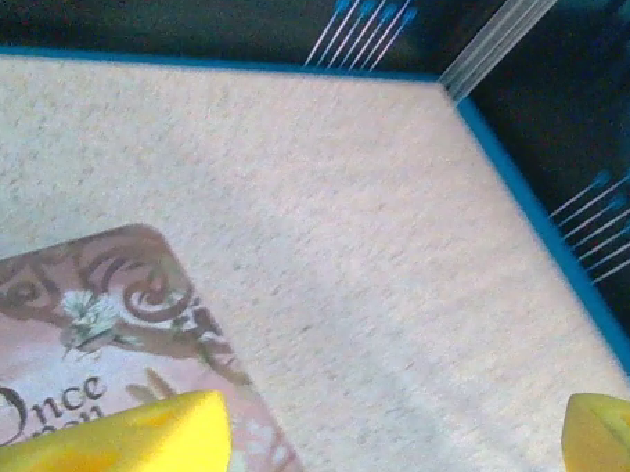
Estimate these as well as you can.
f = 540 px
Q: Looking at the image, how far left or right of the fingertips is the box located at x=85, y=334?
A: About 15.2 centimetres to the left.
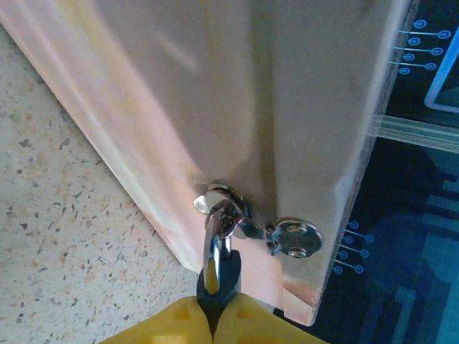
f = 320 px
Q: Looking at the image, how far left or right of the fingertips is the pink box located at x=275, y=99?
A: About 1.0 centimetres to the right.
